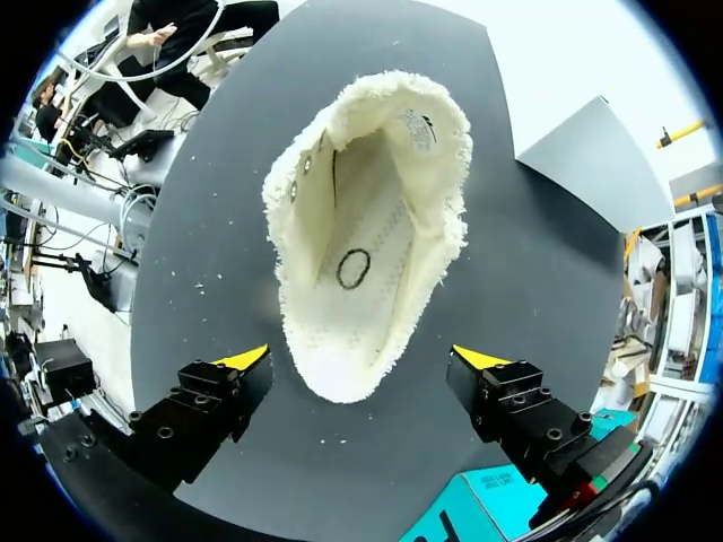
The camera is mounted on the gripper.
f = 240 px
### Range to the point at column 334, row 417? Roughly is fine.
That's 18 centimeters.

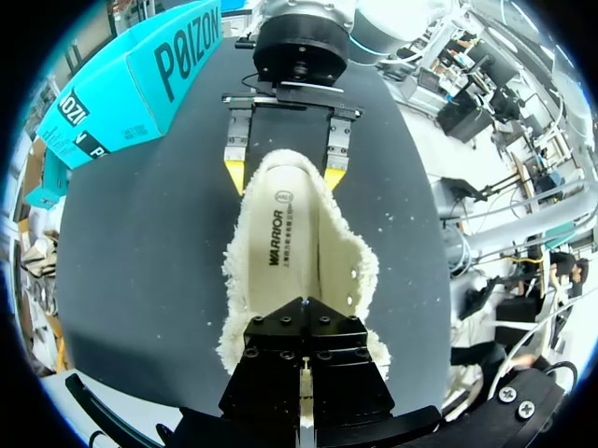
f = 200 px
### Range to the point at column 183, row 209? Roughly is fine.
That's 20 centimeters.

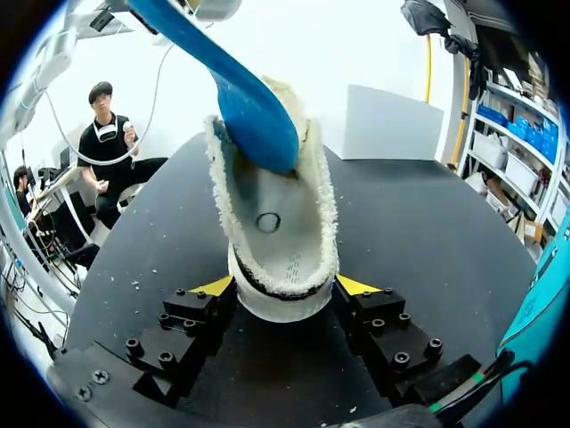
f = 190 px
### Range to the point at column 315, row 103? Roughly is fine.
That's 39 centimeters.

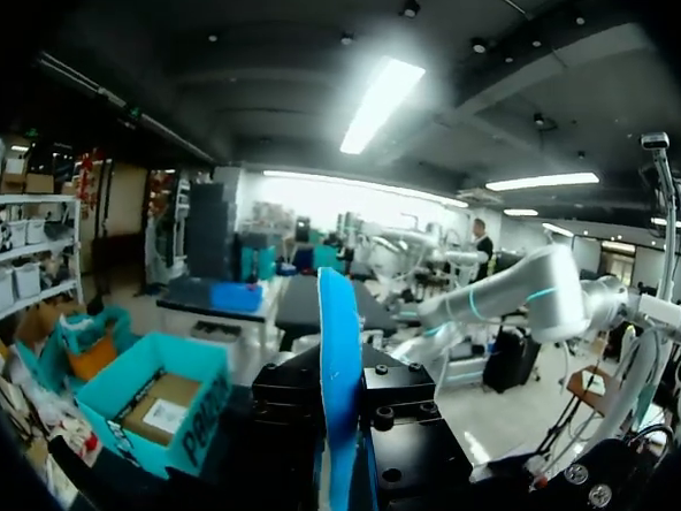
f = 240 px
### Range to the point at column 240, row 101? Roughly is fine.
That's 274 centimeters.

